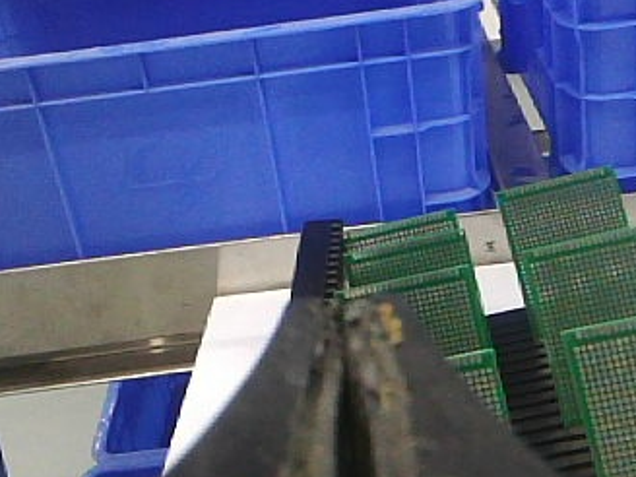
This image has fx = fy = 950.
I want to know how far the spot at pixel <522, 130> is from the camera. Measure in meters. The spot at pixel <522, 130> lies at roughly 0.715 meters from the camera.
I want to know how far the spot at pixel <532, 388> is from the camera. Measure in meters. The spot at pixel <532, 388> lies at roughly 0.440 meters from the camera.
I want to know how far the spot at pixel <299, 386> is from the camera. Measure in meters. The spot at pixel <299, 386> lies at roughly 0.100 meters from the camera.
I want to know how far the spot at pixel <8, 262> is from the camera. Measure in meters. The spot at pixel <8, 262> lies at roughly 0.659 meters from the camera.
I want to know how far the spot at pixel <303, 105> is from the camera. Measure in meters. The spot at pixel <303, 105> lies at roughly 0.594 meters from the camera.
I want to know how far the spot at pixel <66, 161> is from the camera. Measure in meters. The spot at pixel <66, 161> lies at roughly 0.616 meters from the camera.
